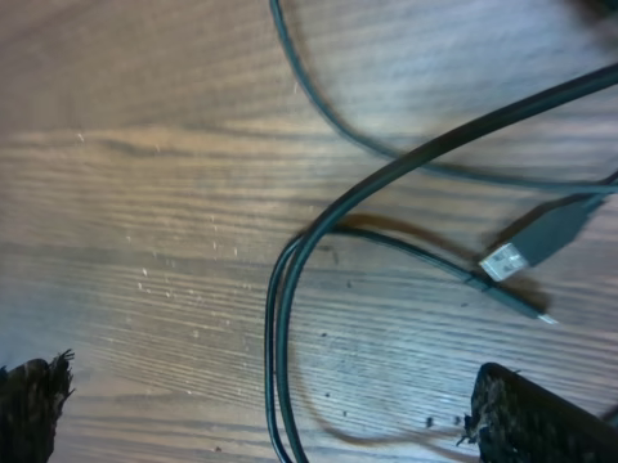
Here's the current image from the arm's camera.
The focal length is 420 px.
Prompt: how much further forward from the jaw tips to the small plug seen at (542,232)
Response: 0.076 m.

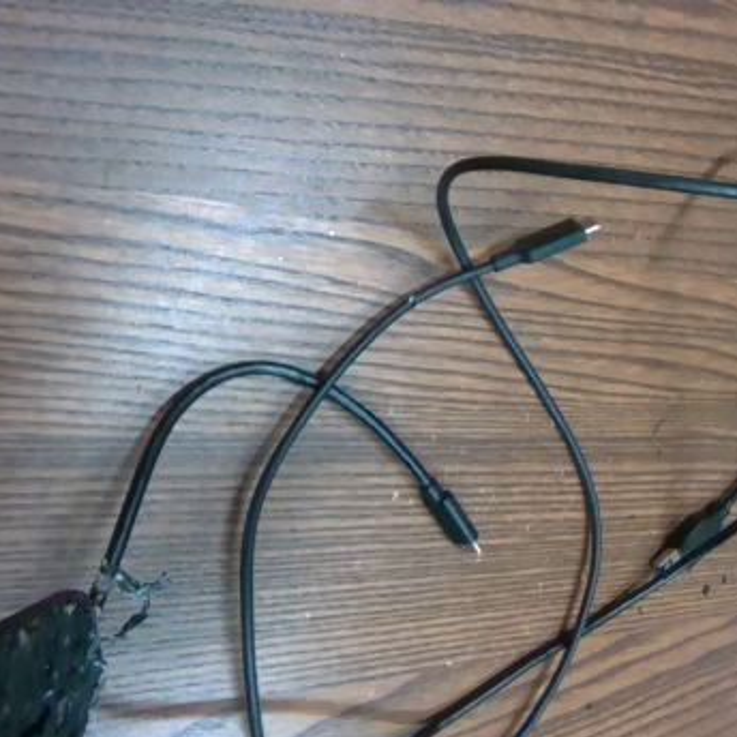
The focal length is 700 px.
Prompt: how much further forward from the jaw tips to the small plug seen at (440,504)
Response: 0.141 m.

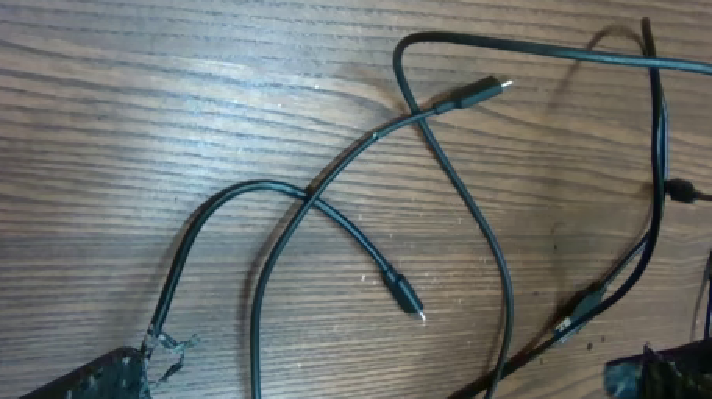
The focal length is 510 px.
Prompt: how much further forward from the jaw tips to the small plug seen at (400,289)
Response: 0.140 m.

